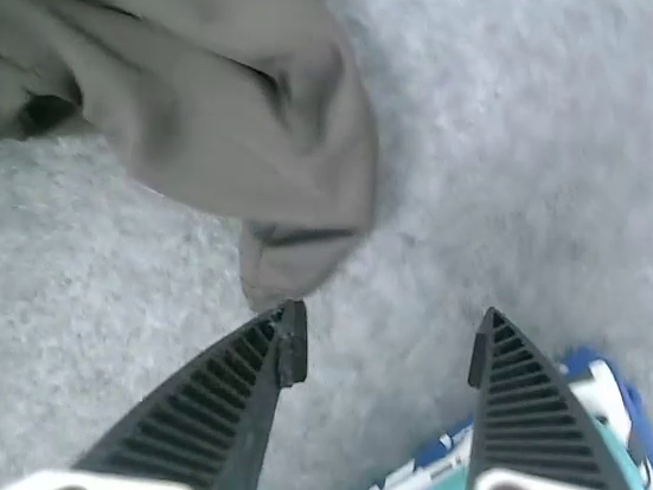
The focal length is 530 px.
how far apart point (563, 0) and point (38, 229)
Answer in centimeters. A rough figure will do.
28 centimetres
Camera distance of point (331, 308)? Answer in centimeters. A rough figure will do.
28 centimetres
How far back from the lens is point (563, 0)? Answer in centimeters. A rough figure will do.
27 centimetres
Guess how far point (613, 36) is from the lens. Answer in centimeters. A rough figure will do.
27 centimetres
